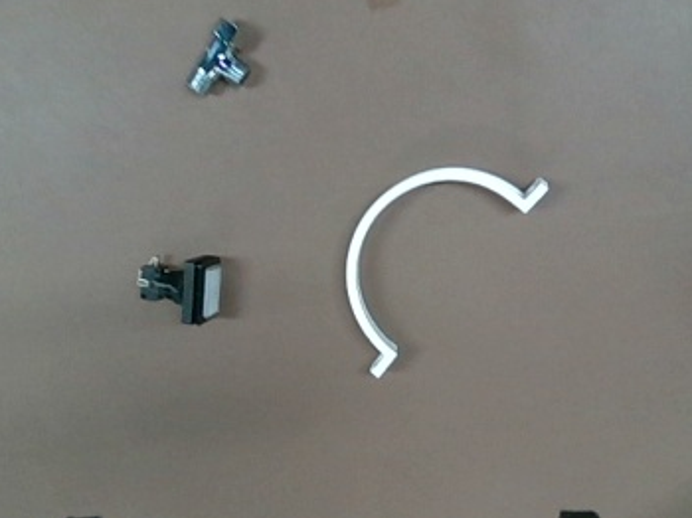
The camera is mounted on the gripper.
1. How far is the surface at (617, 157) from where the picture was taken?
571 millimetres
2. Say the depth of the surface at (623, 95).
562 millimetres
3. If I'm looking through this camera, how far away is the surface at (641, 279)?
585 millimetres
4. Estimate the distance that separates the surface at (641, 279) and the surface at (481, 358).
139 millimetres
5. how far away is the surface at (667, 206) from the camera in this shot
573 millimetres
